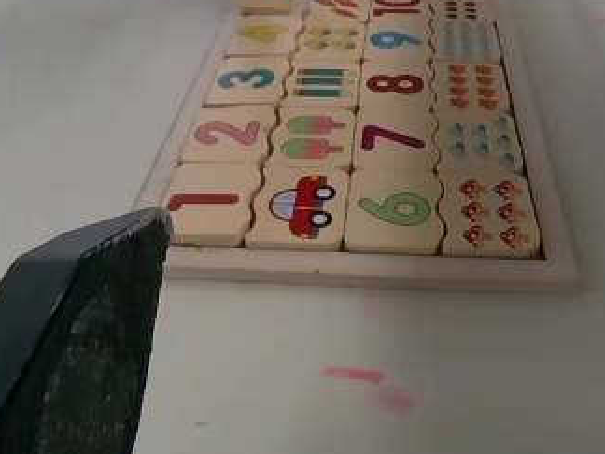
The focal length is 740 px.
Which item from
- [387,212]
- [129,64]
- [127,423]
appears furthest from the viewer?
[129,64]

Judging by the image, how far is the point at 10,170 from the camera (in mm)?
259

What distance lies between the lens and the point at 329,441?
0.566 ft

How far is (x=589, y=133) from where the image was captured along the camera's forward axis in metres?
0.258

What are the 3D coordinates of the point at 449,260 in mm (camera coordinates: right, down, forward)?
(42, 9, 208)

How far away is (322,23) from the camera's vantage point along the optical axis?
32.0 cm

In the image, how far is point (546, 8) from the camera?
336 millimetres

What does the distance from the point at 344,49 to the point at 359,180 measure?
8.9 centimetres

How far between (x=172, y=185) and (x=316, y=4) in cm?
14.3

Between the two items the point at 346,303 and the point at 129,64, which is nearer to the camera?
the point at 346,303

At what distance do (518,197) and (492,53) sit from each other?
94mm

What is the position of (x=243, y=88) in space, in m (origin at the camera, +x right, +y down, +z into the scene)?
(-0.022, -0.054, 0.280)

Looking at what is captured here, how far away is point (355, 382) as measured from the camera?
18.5 centimetres

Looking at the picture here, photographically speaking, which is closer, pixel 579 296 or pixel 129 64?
pixel 579 296

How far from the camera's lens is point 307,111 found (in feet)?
0.873

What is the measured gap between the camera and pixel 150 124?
27.6 centimetres

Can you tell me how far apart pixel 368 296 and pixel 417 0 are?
0.604 ft

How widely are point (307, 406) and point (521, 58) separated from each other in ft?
0.609

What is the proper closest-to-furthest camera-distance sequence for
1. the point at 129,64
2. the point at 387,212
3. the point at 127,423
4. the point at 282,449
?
the point at 127,423, the point at 282,449, the point at 387,212, the point at 129,64

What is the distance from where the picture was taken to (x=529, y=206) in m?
0.221

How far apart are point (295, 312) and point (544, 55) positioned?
175 millimetres

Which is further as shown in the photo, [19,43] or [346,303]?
[19,43]

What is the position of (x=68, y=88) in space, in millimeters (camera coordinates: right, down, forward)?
(-95, -56, 298)
